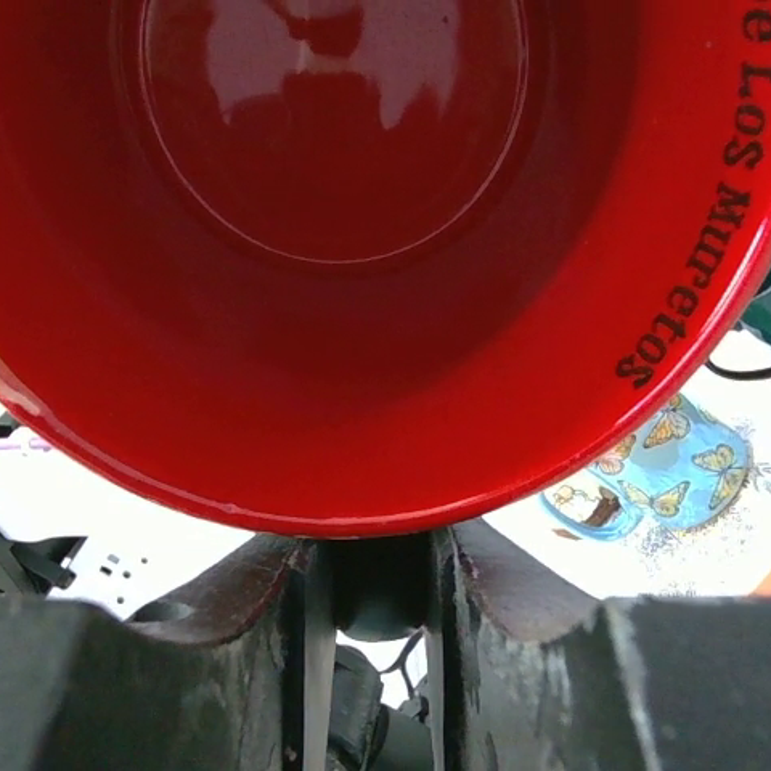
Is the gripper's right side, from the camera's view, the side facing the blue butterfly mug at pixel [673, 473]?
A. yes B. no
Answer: A. yes
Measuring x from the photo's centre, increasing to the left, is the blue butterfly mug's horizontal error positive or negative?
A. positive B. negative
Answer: B. negative
